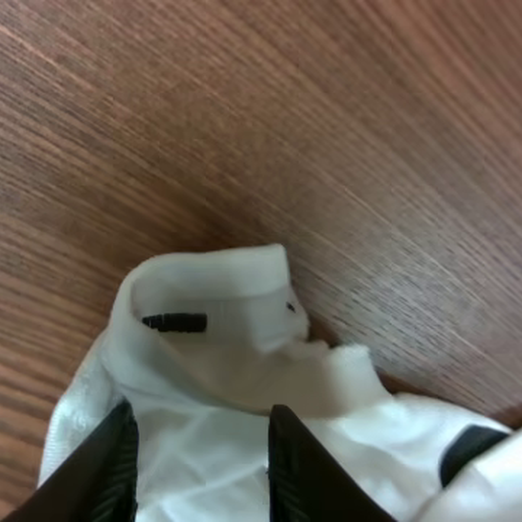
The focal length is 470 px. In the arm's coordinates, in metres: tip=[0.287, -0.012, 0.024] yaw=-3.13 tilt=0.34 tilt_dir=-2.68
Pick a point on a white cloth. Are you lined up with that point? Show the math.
White cloth: pixel (200, 382)
Going straight down, the gripper lands at: (173, 370)
Offset right in the image ≈ 0.007 m
Offset up in the image ≈ -0.005 m
Image right, in the arm's axes = (cos(yaw), sin(yaw)) = (cos(-3.13), sin(-3.13)) = (-1.000, -0.012)
Image up, in the arm's axes = (-sin(yaw), cos(yaw)) = (0.012, -1.000)
Move = offset right × image right + offset up × image up = 0.007 × (-1.000, -0.012) + (-0.005) × (0.012, -1.000) = (-0.007, 0.005) m
Target = tip + move = (0.287, -0.012) + (-0.007, 0.005) = (0.280, -0.007) m
Distance to move = √((-0.007)² + 0.005²) = 0.009 m
Lined up (within 0.02 m)? 0.009 < 0.02, so yes
